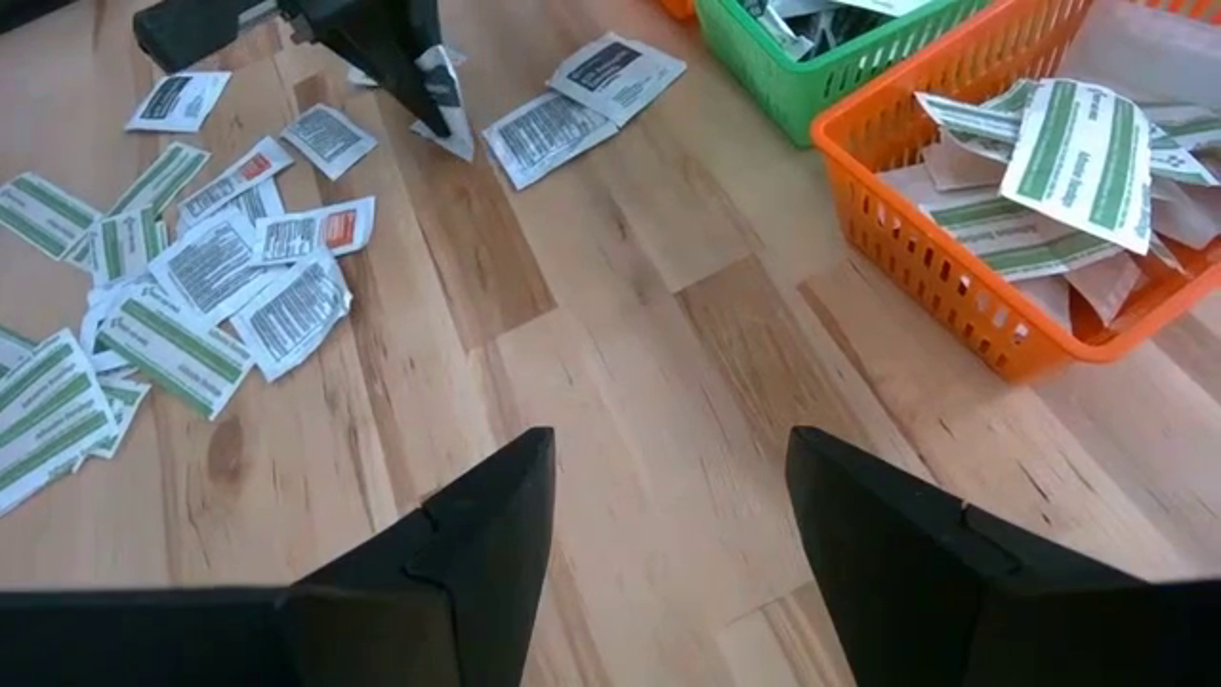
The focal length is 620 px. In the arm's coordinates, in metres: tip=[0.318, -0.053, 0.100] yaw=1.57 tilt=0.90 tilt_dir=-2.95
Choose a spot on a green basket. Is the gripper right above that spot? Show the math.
Green basket: pixel (798, 88)
Spot straight below the gripper: (730, 561)
Gap right in the picture ≈ 0.043 m
Gap up in the picture ≈ 0.155 m
Picture right, in the arm's axes = (cos(yaw), sin(yaw)) = (cos(1.57), sin(1.57)) = (0.001, 1.000)
Picture up, in the arm's axes = (-sin(yaw), cos(yaw)) = (-1.000, 0.001)
Move = gap right × picture right + gap up × picture up = 0.043 × (0.001, 1.000) + 0.155 × (-1.000, 0.001) = (-0.155, 0.043) m
Goal = tip + move = (0.318, -0.053) + (-0.155, 0.043) = (0.163, -0.010) m
Length of the move = √((-0.155)² + 0.043²) = 0.161 m
Lined up (within 0.02 m)? 0.161 ≥ 0.02, so no
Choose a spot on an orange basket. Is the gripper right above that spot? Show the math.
Orange basket: pixel (870, 134)
Spot straight below the gripper: (730, 561)
Gap right in the picture ≈ 0.066 m
Gap up in the picture ≈ 0.136 m
Picture right, in the arm's axes = (cos(yaw), sin(yaw)) = (cos(1.57), sin(1.57)) = (0.001, 1.000)
Picture up, in the arm's axes = (-sin(yaw), cos(yaw)) = (-1.000, 0.001)
Move = gap right × picture right + gap up × picture up = 0.066 × (0.001, 1.000) + 0.136 × (-1.000, 0.001) = (-0.136, 0.066) m
Goal = tip + move = (0.318, -0.053) + (-0.136, 0.066) = (0.182, 0.013) m
Length of the move = √((-0.136)² + 0.066²) = 0.151 m
Lined up (within 0.02 m)? 0.151 ≥ 0.02, so no
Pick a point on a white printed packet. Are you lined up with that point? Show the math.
White printed packet: pixel (332, 142)
Spot straight below the gripper: (730, 561)
Gap right in the picture ≈ -0.192 m
Gap up in the picture ≈ 0.221 m
Picture right, in the arm's axes = (cos(yaw), sin(yaw)) = (cos(1.57), sin(1.57)) = (0.001, 1.000)
Picture up, in the arm's axes = (-sin(yaw), cos(yaw)) = (-1.000, 0.001)
Move = gap right × picture right + gap up × picture up = -0.192 × (0.001, 1.000) + 0.221 × (-1.000, 0.001) = (-0.221, -0.192) m
Goal = tip + move = (0.318, -0.053) + (-0.221, -0.192) = (0.097, -0.245) m
Length of the move = √((-0.221)² + (-0.192)²) = 0.293 m
Lined up (within 0.02 m)? 0.293 ≥ 0.02, so no
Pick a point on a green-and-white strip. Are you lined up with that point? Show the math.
Green-and-white strip: pixel (48, 218)
Spot straight below the gripper: (730, 561)
Gap right in the picture ≈ -0.370 m
Gap up in the picture ≈ 0.198 m
Picture right, in the arm's axes = (cos(yaw), sin(yaw)) = (cos(1.57), sin(1.57)) = (0.001, 1.000)
Picture up, in the arm's axes = (-sin(yaw), cos(yaw)) = (-1.000, 0.001)
Move = gap right × picture right + gap up × picture up = -0.370 × (0.001, 1.000) + 0.198 × (-1.000, 0.001) = (-0.198, -0.370) m
Goal = tip + move = (0.318, -0.053) + (-0.198, -0.370) = (0.120, -0.423) m
Length of the move = √((-0.198)² + (-0.370)²) = 0.420 m
Lined up (within 0.02 m)? 0.420 ≥ 0.02, so no
